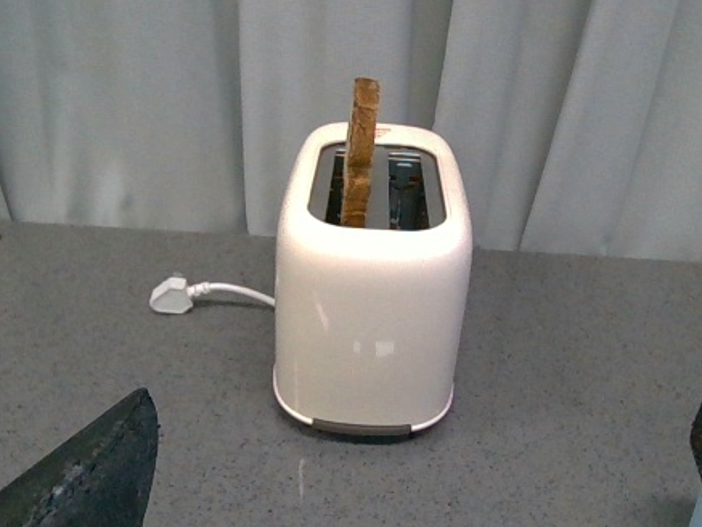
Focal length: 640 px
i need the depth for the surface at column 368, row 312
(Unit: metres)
I'd say 0.402 m.
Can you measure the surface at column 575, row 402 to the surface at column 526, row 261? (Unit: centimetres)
I'd say 22.3 cm.
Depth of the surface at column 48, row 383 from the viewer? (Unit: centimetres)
The depth is 50.2 cm.
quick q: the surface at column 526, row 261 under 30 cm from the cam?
nope
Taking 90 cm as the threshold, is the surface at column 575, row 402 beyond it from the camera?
nope
